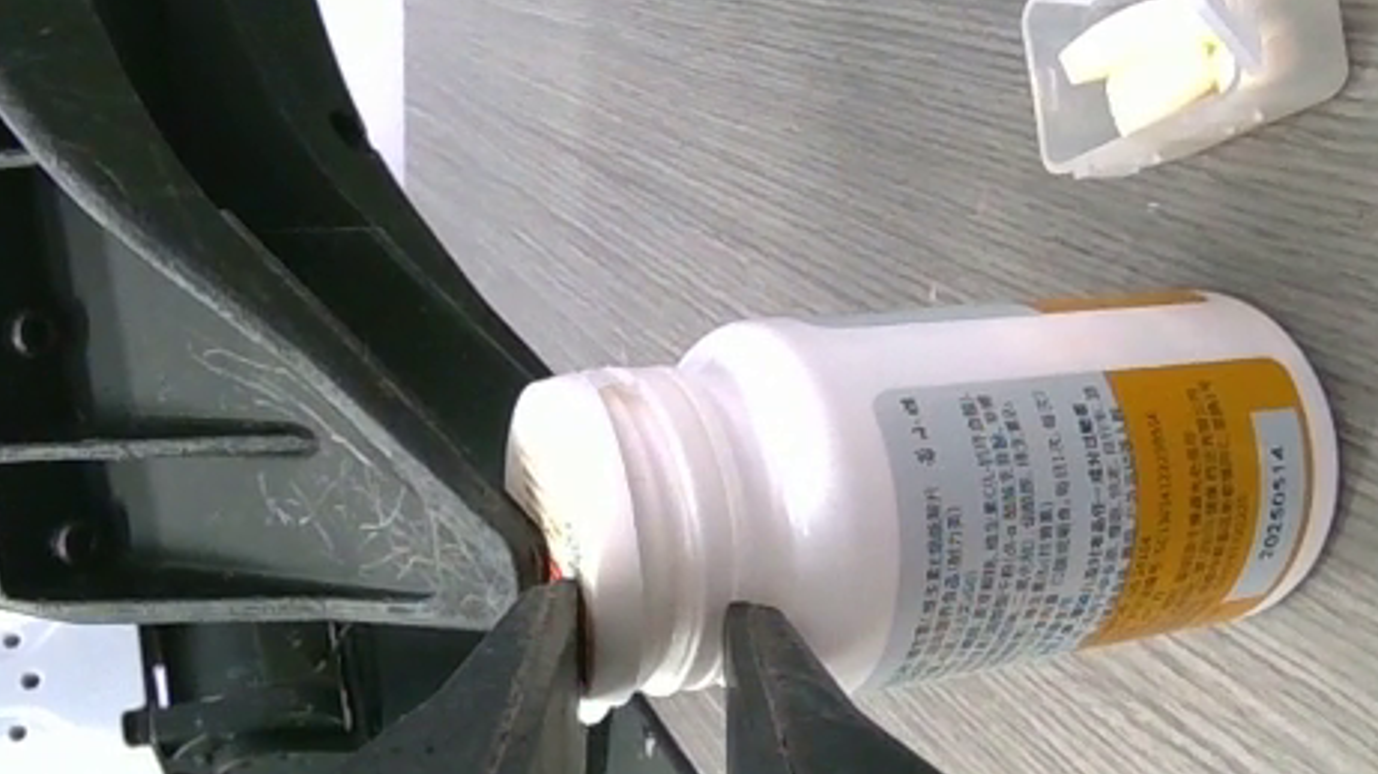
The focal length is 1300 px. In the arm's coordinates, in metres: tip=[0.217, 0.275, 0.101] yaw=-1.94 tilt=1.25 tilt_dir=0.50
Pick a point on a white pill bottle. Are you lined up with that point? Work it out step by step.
White pill bottle: at (1008, 485)
Spot straight below the gripper: (1266, 536)
Error right in the image: about 0.011 m (measured parallel to the ground, though from here the point appears left of the landing spot)
Error up in the image: about 0.015 m
Image right, in the arm's axes = (cos(yaw), sin(yaw)) = (cos(-1.94), sin(-1.94)) = (-0.361, -0.933)
Image up, in the arm's axes = (-sin(yaw), cos(yaw)) = (0.933, -0.361)
Move = error right * image right + error up * image up = 0.011 * (-0.361, -0.933) + 0.015 * (0.933, -0.361) = (0.010, -0.016) m
New position = tip + move = (0.217, 0.275) + (0.010, -0.016) = (0.227, 0.259) m
Length of the move = sqrt(0.010^2 + (-0.016)^2) = 0.019 m
Lined up (within 0.02 m)? 0.019 < 0.02, so yes
